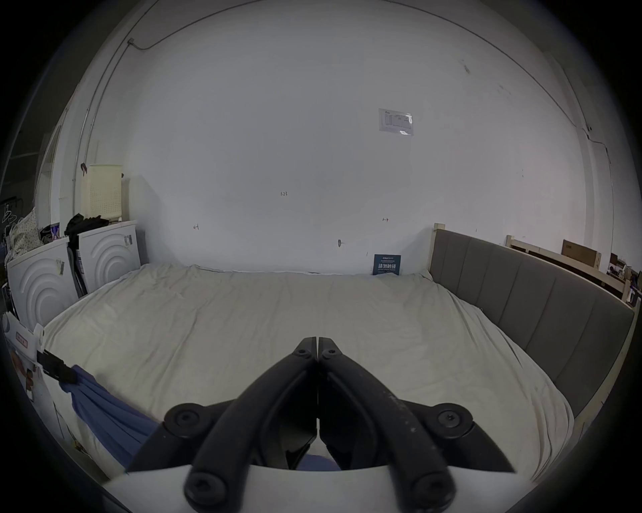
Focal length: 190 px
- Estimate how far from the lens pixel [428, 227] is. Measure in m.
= 1.092
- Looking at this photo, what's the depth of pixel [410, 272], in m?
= 1.166
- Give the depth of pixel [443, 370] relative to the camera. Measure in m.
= 0.369
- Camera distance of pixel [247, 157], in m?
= 1.012
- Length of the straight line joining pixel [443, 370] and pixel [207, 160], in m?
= 1.570
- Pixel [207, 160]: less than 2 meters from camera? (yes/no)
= yes
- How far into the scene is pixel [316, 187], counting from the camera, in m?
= 1.057
